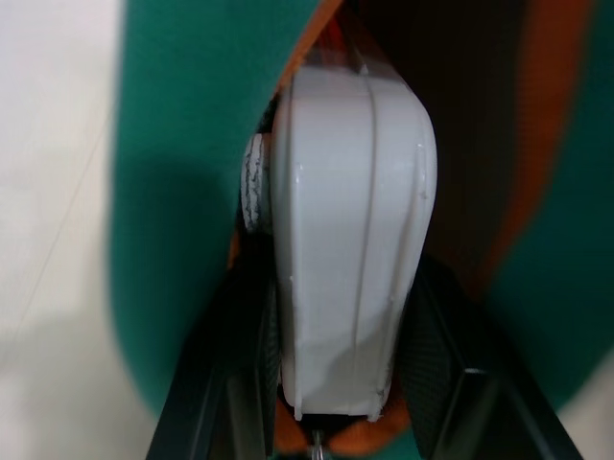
Input: Looking at this photo, what's the depth of the surface at (143, 134) (cm)? Answer in JSON.
Output: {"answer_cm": 6.2}
Input: Please tell me the depth of the surface at (287, 25) as seen from the camera. (in cm) Answer in JSON.
Output: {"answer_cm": 6.1}
Input: How far does the camera sit from the white box at (351, 241) (cm)? Answer in JSON.
Output: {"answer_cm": 6.5}
Input: Distance, the surface at (596, 343) to the white box at (351, 241) (cm)? Answer in JSON.
Output: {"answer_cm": 4.5}
Input: How far away from the viewer does the surface at (247, 96) sit (cm)? Answer in JSON.
Output: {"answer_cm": 6.4}
Input: The surface at (329, 303) is how far from the camera (cm)? Answer in JSON.
Output: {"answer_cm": 7.1}
